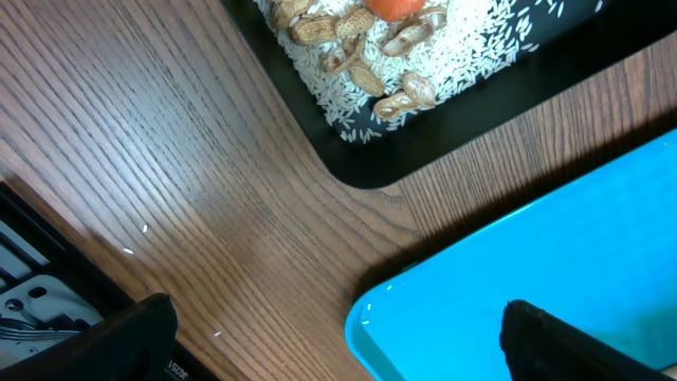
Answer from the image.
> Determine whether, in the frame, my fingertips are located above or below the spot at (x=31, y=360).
above
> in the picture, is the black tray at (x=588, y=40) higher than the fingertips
yes
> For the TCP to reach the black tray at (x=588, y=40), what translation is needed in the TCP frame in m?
right by 0.126, up by 0.065, forward by 0.117
